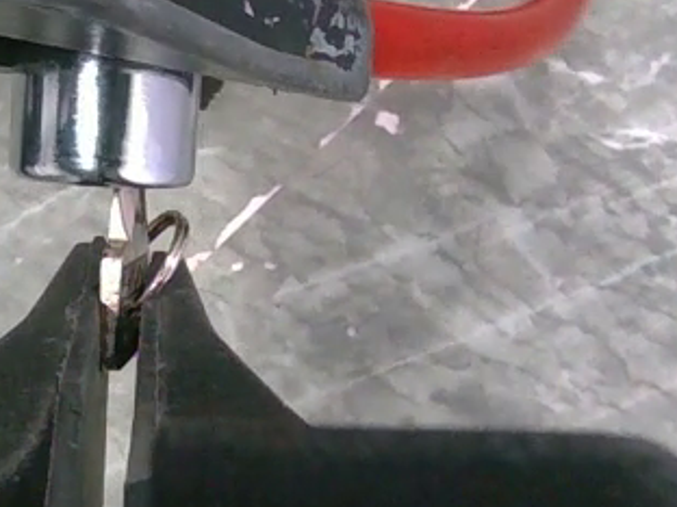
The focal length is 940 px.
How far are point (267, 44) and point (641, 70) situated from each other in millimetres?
214

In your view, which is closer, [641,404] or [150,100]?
[150,100]

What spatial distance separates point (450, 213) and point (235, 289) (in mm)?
66

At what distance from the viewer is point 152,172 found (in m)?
0.114

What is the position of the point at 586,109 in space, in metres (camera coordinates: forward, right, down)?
(0.294, 0.072, -0.044)

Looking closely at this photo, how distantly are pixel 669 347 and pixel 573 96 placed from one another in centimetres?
7.8

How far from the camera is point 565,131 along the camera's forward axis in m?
0.291

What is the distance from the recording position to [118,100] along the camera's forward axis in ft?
0.356

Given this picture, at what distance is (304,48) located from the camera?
0.394 ft

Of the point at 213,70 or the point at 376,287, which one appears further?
the point at 376,287

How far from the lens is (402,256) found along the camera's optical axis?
0.273 meters

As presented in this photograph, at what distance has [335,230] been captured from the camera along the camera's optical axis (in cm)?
26.8

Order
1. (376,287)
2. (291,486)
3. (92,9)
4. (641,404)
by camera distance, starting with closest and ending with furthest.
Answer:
(291,486)
(92,9)
(376,287)
(641,404)

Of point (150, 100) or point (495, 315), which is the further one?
point (495, 315)

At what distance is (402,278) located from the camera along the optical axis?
273 mm

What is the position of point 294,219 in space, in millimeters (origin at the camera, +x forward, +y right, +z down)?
(264, -13, -10)

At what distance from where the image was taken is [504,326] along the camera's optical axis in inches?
11.09

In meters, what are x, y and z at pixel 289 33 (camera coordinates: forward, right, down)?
(0.117, -0.006, -0.028)

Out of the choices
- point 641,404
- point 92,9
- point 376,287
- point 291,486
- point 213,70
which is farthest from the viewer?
point 641,404

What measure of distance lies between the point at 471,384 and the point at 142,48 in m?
0.199

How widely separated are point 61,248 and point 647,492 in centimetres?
22.5

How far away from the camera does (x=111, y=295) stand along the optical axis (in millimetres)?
119

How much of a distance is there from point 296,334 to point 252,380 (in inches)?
6.69
